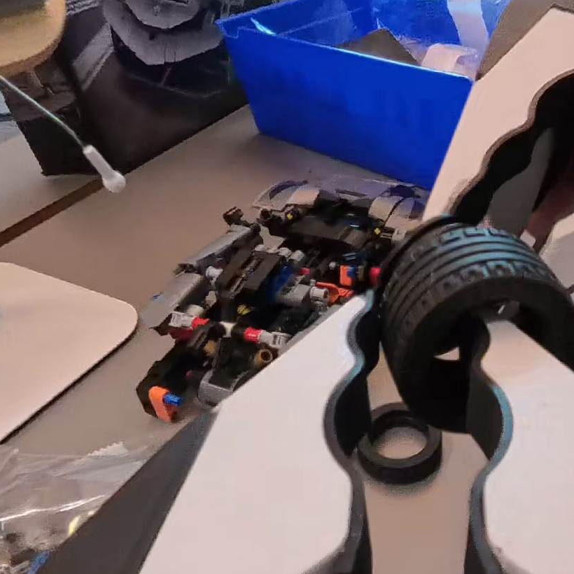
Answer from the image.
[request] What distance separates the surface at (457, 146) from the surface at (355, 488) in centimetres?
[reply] Approximately 11.1 cm.
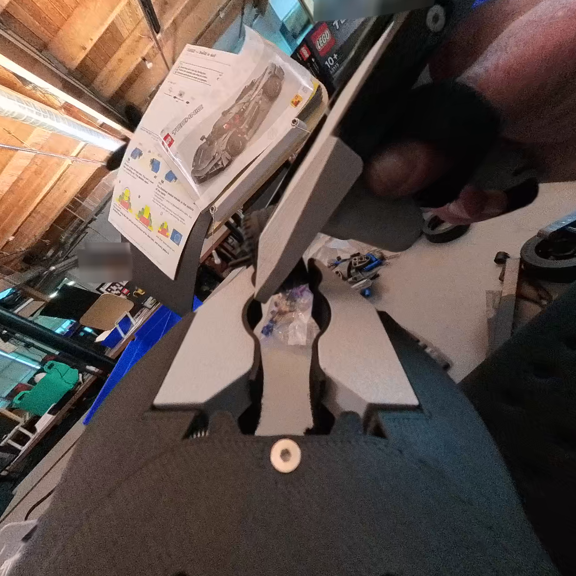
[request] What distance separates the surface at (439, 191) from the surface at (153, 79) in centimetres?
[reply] Approximately 707.7 cm.
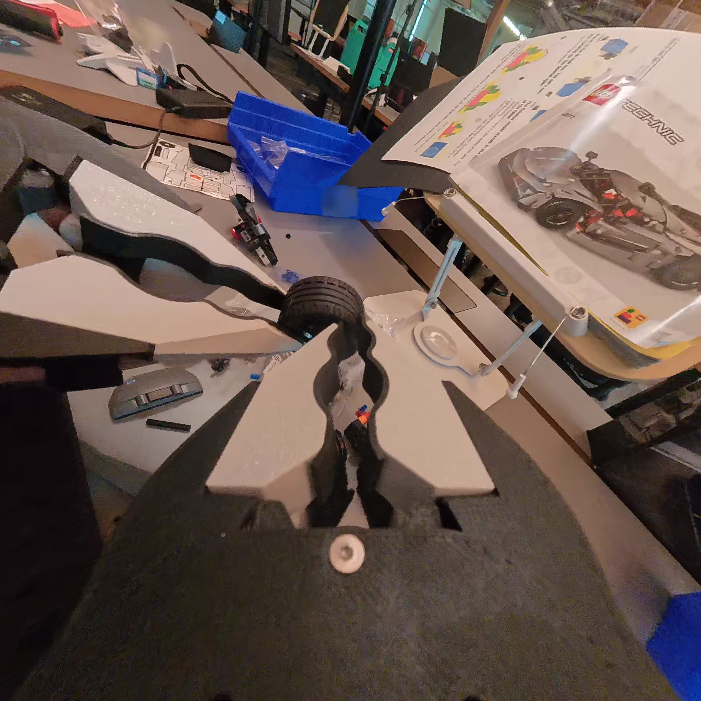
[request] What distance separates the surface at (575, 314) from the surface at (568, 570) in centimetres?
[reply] Approximately 26.6 cm.
